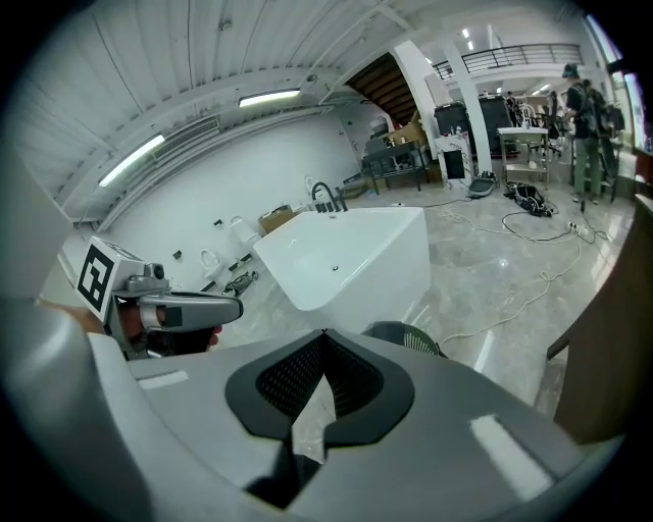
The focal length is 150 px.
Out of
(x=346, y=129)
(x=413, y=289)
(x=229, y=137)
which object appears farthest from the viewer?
(x=346, y=129)

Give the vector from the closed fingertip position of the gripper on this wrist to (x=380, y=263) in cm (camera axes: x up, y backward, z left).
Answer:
(2.4, -45.5, -20.6)

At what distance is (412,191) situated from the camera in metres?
2.418

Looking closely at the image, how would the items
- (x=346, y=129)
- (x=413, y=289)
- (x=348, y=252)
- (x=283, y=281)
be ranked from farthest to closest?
1. (x=346, y=129)
2. (x=348, y=252)
3. (x=413, y=289)
4. (x=283, y=281)

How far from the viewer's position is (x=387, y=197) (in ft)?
8.847

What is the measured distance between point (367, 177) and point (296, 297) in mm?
3883

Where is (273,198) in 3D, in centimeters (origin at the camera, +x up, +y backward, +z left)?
(137.1, -343.1, 126.6)

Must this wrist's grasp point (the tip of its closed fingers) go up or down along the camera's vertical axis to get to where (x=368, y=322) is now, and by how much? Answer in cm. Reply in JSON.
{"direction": "down", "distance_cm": 23.1}

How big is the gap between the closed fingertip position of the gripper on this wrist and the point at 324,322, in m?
0.431

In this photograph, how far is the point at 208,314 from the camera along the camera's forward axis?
12.1cm

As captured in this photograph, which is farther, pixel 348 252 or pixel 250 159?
pixel 250 159

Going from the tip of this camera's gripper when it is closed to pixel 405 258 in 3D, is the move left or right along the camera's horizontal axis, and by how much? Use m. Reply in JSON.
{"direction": "right", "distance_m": 0.367}

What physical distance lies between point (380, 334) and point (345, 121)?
5.731m

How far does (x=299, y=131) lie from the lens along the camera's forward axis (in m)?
3.344

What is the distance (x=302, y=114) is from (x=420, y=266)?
14.244ft

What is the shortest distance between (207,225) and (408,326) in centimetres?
376.1

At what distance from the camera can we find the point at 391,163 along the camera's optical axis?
113.59 inches

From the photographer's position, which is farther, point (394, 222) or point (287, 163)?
point (287, 163)

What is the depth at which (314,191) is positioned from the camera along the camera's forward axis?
3.318ft

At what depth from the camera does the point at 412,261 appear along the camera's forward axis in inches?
27.95

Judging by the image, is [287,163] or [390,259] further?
[287,163]

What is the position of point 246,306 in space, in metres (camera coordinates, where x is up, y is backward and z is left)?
(-0.629, -1.737, 1.004)

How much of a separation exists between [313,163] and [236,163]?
195.0 cm

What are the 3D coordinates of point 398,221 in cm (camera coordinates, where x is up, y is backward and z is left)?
(18.7, -79.1, -39.0)

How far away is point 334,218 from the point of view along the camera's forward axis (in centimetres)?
125.9

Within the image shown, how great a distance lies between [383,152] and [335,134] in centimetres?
246.5

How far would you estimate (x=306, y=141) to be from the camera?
351.1cm
